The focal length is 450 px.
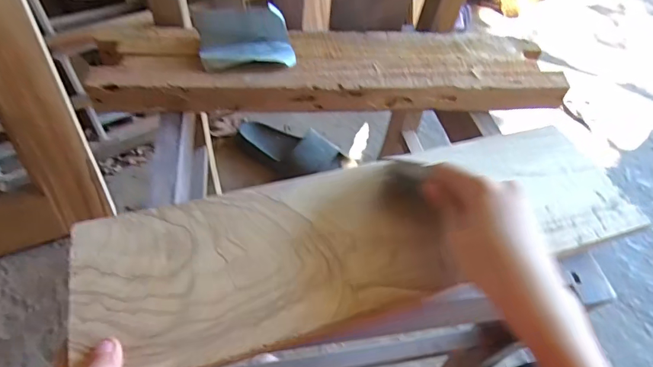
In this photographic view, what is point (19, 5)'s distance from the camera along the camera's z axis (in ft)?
2.062

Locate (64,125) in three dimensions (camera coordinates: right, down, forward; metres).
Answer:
(-0.424, -0.093, 0.722)

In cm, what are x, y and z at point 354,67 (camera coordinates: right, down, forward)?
(2.9, -11.7, 45.3)

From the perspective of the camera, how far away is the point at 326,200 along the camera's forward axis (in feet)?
1.204

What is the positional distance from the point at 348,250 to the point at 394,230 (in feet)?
0.131

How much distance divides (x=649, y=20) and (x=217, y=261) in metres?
1.785

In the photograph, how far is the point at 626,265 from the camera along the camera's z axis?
2.948 ft

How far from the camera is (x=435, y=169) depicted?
0.344 meters

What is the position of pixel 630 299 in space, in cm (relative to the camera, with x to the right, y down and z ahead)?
(58.0, 22.3, 85.4)

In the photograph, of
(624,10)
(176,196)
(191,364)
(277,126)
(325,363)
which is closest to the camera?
(191,364)

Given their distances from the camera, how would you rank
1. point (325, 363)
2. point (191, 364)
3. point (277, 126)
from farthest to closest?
point (277, 126)
point (325, 363)
point (191, 364)

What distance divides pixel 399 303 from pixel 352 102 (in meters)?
0.213

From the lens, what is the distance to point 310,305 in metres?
0.314

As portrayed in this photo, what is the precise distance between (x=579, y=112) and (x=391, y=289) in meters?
1.084

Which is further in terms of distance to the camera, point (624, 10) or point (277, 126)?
point (624, 10)

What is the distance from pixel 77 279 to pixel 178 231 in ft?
0.239

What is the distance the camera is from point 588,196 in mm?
400

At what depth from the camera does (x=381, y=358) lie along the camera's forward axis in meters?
0.471

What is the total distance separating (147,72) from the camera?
42.1 centimetres

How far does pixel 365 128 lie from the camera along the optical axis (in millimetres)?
1067

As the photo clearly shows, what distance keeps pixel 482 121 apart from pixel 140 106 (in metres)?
0.346

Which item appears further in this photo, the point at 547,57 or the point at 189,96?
the point at 547,57
